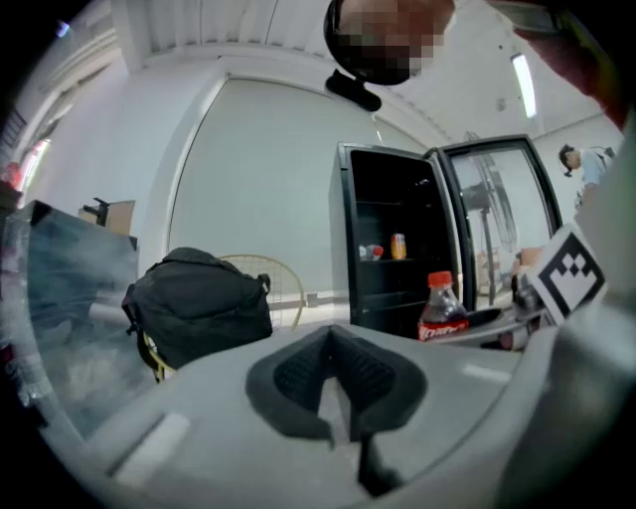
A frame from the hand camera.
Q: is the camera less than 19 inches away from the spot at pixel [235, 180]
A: No.
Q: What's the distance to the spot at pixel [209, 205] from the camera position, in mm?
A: About 728 millimeters.
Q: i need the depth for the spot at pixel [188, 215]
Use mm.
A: About 671 millimeters.
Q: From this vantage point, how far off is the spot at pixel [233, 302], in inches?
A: About 14.4 inches.
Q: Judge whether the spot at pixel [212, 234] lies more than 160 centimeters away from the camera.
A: No.
